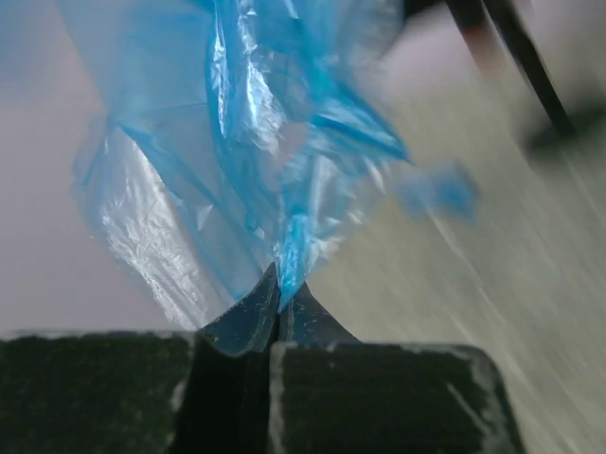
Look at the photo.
Taking depth into account, what's the distance between the spot at pixel (314, 384) and the spot at pixel (556, 235)? A rough figure will do. Answer in a sentence.
It's about 48 cm.
Say the depth of the spot at pixel (46, 291). A rough figure will do. Tell me briefly.
48 cm, roughly.
What depth does the camera see the spot at pixel (314, 384) at? A rough figure will do. Answer in a sentence.
The depth is 3 cm.
Tell me the distance between the camera and the spot at pixel (34, 72). A rough figure will do. Answer in a sentence.
Its depth is about 48 cm.
Are the camera and the spot at pixel (546, 278) separated by more than 70 cm?
no
